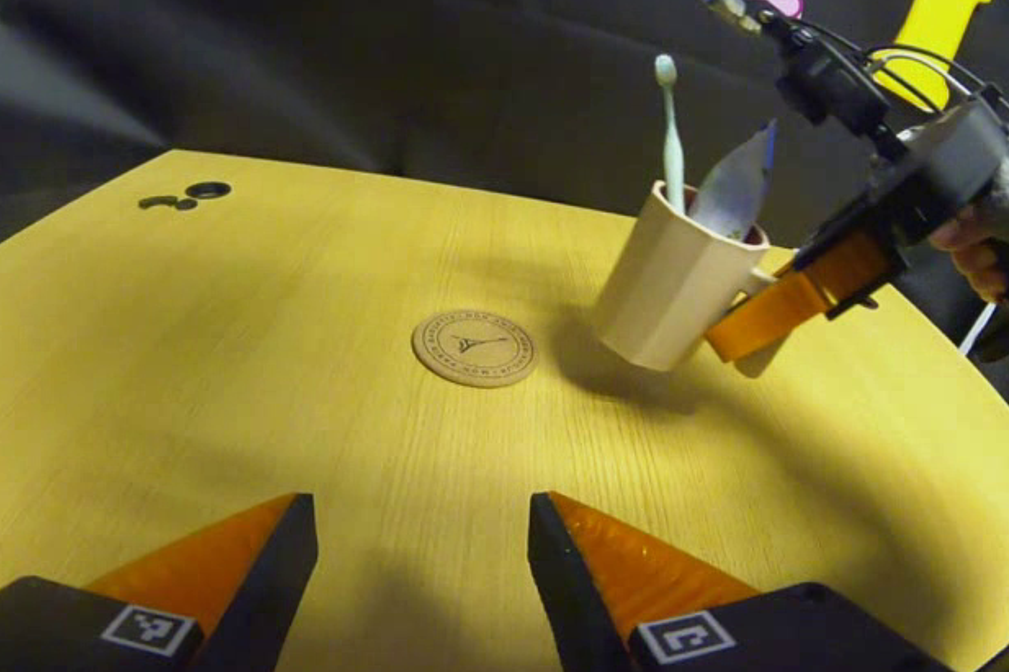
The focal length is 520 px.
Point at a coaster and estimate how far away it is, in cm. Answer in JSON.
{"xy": [475, 347], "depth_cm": 36.1}
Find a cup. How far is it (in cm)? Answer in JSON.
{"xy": [674, 285], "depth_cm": 26.2}
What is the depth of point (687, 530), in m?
0.226
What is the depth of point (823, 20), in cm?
43.2
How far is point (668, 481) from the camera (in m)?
0.260
